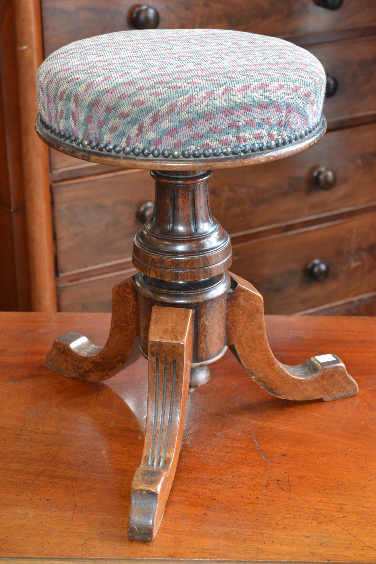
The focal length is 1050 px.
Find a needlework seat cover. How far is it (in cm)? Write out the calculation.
Location: (179, 90)
Edges: (39, 92), (323, 90)
Span in the image = √((323 − 39)² + (92 − 90)²) = 284 px
Actual span ≈ 30.3 cm
Distance = focal length × actual span ÷ span in the image = 1050 × 30.3 ÷ 284 = 112.0 cm
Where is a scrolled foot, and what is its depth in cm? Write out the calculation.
Location: (162, 418)
Edges: (145, 540), (177, 308)
Span in the image = √((177 − 145)² + (540 − 308)²) = 234 px
Actual span ≈ 27.8 cm
Distance = focal length × actual span ÷ span in the image = 1050 × 27.8 ÷ 234 = 124.7 cm
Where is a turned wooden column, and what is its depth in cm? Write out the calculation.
Location: (185, 263)
Edges: (173, 172), (199, 383)
Span in the image = √((199 − 173)² + (383 − 172)²) = 213 px
Actual span ≈ 25.7 cm
Distance = focal length × actual span ÷ span in the image = 1050 × 25.7 ÷ 213 = 126.7 cm
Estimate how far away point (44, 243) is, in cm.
169.3
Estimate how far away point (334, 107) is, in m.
1.88
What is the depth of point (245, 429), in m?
1.36
